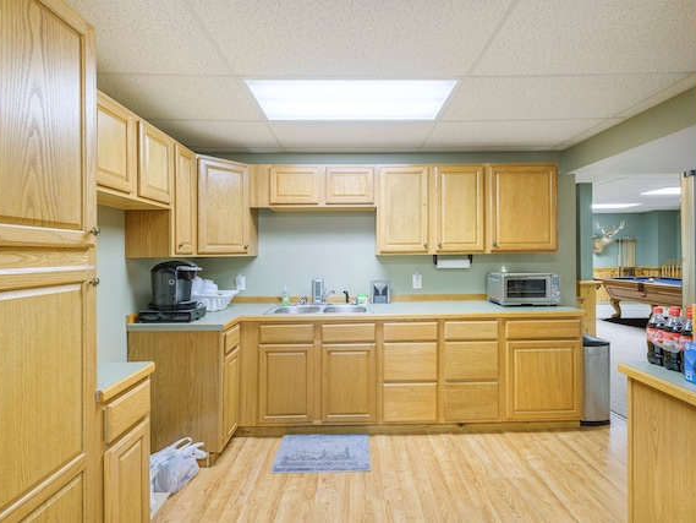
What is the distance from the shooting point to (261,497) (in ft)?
6.92

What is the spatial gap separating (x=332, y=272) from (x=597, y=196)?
5.67m

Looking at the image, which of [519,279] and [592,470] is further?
[519,279]

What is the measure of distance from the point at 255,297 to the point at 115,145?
1827 millimetres

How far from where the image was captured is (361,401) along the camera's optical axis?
2807mm

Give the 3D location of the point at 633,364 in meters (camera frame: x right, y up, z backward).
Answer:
(1.22, -0.44, -1.50)

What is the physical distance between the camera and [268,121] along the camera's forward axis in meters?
2.59

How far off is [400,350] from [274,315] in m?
1.03

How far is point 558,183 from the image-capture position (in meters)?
3.35

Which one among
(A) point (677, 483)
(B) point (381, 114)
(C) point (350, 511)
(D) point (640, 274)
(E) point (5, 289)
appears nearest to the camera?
(E) point (5, 289)

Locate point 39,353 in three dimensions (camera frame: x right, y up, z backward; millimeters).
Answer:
(-881, -263, -1044)

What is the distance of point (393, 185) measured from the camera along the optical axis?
10.1ft

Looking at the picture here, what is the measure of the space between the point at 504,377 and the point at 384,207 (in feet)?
5.55

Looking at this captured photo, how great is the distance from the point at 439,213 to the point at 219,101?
190cm

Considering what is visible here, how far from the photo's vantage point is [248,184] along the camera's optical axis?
10.1 ft

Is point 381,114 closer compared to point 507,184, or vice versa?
point 381,114

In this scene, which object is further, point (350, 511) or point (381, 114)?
point (381, 114)

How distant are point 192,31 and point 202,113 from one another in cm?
92

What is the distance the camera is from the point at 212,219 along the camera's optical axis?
2.88 metres

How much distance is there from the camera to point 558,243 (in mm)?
3380

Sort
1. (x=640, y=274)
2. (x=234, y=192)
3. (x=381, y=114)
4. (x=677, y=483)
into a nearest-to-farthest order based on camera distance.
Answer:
(x=677, y=483), (x=381, y=114), (x=234, y=192), (x=640, y=274)

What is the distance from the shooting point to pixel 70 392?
3.79ft

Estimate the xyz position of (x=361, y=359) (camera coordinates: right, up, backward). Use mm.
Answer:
(109, -769, -2817)
